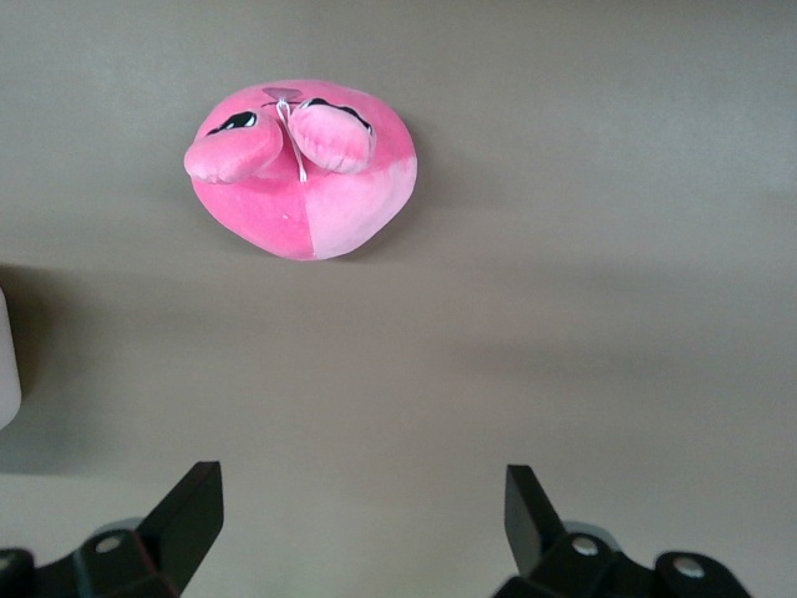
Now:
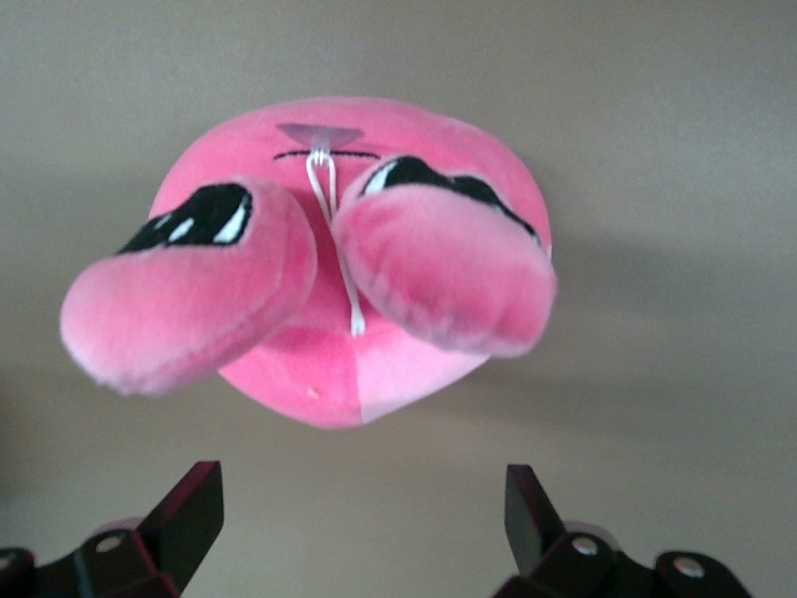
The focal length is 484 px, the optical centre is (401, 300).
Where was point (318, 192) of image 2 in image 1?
[282, 119]
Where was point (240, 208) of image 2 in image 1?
[252, 117]
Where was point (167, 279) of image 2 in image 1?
[230, 136]
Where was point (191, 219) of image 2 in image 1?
[232, 123]
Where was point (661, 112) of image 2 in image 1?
[485, 85]
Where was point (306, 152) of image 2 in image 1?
[276, 102]
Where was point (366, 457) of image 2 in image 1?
[325, 318]
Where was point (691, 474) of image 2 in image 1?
[533, 315]
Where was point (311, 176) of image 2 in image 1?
[279, 112]
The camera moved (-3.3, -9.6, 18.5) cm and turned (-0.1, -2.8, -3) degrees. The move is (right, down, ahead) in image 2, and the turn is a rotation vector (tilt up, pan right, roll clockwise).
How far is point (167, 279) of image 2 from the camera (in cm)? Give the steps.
In image 1: (230, 136)
Lens distortion: small
Without the rotation = (230, 136) rotated by (0.1, 2.8, 3) degrees = (265, 130)
Shift in y = 130 − 279 = -149 px
Pixels from centre = 130 − 300 = -170 px
Depth = (focal length × move down − pixels from centre × move ahead) ÷ shift = (484 × (-9.6) − (-170) × 18.5) ÷ (-149) = (-4646.4 − (-3145)) ÷ (-149) = -1501.4 ÷ (-149) = 10.1 cm
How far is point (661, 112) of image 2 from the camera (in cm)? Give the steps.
In image 1: (485, 85)
Lens distortion: small
Without the rotation = (485, 85) rotated by (0.1, 2.8, 3) degrees = (521, 87)
Shift in x = 521 − 661 = -140 px
Pixels from centre = 521 − 401 = 120 px
Depth = (focal length × move right − pixels from centre × move ahead) ÷ shift = (484 × (-3.3) − 120 × 18.5) ÷ (-140) = (-1597.2 − 2220) ÷ (-140) = -3817.2 ÷ (-140) = 27.3 cm
